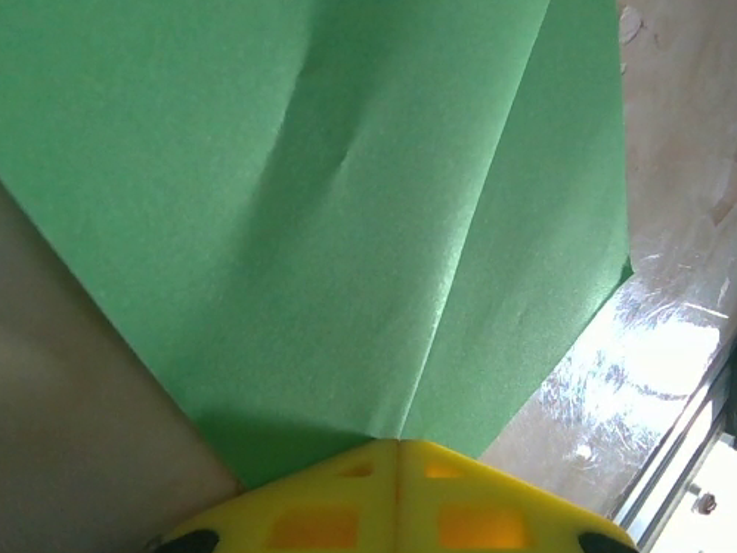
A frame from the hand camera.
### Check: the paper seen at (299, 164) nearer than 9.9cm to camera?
Yes

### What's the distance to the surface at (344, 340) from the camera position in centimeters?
8.1cm

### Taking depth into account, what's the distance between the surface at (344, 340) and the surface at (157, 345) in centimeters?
2.6cm

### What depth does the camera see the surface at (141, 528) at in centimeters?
6.8cm

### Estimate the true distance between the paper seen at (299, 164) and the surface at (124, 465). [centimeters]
3.8cm

